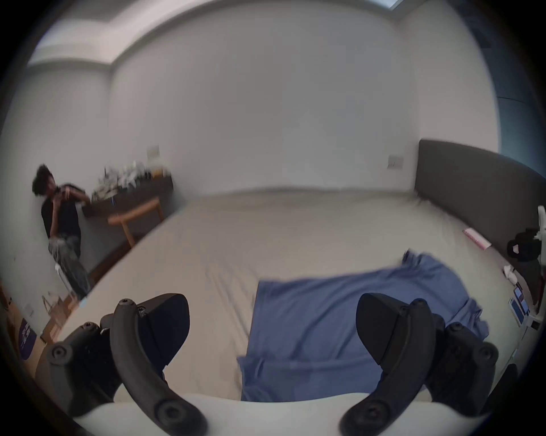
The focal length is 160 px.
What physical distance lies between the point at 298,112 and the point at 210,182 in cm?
91.6

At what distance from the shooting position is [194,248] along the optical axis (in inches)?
24.84

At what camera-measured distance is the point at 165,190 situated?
1.24m

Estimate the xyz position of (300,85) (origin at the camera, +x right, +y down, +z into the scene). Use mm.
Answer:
(201, -987, 922)

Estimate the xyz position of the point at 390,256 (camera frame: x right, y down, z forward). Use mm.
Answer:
(431, 138, 483)

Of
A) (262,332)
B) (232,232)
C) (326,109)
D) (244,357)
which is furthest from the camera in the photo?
(326,109)

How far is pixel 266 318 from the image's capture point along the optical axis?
1.124 feet

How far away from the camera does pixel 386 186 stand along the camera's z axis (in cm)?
119.0

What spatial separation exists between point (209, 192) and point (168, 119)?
0.81 meters

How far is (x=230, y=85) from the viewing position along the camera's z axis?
3.095ft

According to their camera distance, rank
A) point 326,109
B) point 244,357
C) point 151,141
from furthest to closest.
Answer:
point 151,141 → point 326,109 → point 244,357

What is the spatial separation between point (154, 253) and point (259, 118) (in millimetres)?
1115

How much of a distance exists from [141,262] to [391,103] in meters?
1.97

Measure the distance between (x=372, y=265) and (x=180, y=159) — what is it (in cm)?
155.1

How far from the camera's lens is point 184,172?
4.201 feet

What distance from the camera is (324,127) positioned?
1.05 meters

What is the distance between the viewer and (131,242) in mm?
807

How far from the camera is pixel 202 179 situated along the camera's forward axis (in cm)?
129.9

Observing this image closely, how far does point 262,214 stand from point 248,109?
822 millimetres

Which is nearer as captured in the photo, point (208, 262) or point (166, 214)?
point (208, 262)

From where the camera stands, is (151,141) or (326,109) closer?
(326,109)

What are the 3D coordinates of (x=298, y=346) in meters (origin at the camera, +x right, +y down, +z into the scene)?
(0.053, 0.272, 0.269)

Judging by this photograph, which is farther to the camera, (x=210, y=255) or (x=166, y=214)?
(x=166, y=214)
